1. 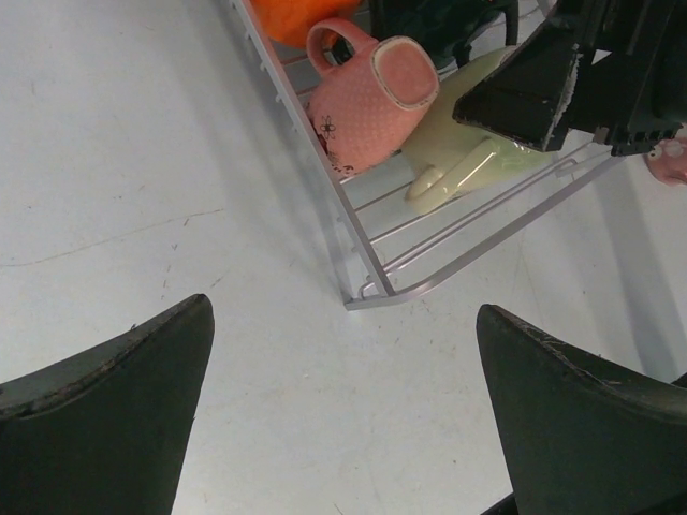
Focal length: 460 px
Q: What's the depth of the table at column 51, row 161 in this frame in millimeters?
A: 298 millimeters
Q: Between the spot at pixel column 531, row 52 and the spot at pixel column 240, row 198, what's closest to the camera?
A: the spot at pixel column 531, row 52
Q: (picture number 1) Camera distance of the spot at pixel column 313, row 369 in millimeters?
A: 355 millimeters
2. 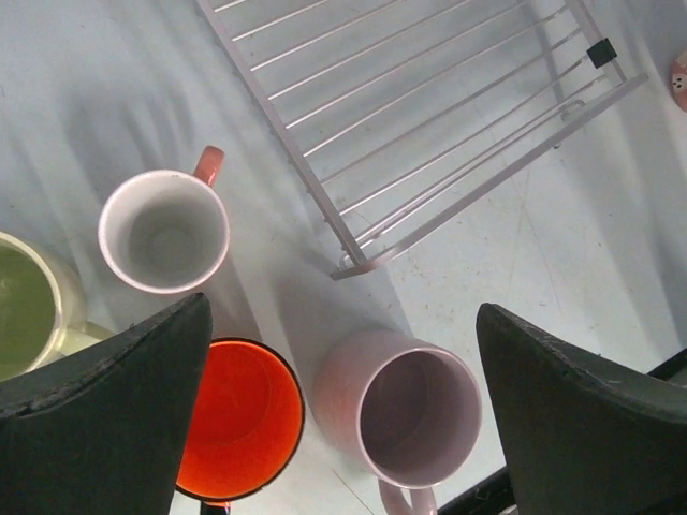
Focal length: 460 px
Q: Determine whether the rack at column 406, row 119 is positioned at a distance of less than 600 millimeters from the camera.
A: yes
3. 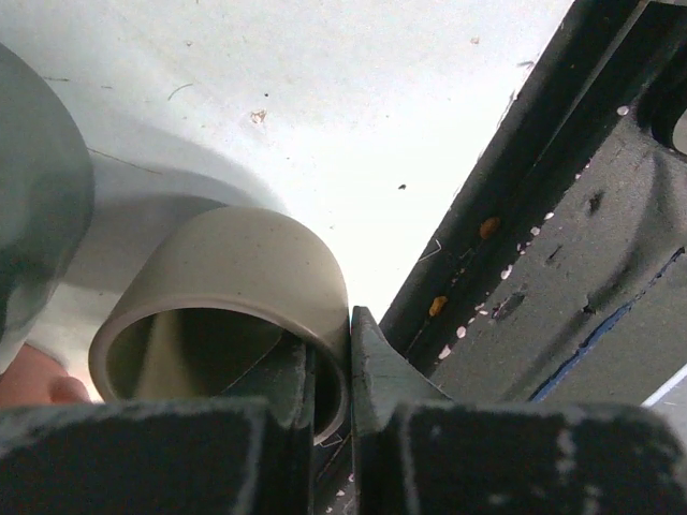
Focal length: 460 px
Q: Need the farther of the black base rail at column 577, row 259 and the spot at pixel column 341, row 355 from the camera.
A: the black base rail at column 577, row 259
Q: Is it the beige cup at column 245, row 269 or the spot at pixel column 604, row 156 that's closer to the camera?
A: the beige cup at column 245, row 269
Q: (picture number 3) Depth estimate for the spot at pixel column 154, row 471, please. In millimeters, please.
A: 31 millimeters
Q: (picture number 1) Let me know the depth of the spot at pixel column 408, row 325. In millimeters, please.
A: 397 millimeters
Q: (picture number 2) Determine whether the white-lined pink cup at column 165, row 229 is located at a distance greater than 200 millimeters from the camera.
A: yes
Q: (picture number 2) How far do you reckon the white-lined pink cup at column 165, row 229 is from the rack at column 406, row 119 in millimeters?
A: 224 millimeters
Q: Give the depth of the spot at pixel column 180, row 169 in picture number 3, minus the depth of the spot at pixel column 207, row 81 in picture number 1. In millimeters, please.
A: -206 millimeters
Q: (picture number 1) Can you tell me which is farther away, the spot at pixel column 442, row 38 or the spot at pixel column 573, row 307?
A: the spot at pixel column 573, row 307
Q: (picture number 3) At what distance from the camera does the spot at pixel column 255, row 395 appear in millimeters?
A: 77 millimeters
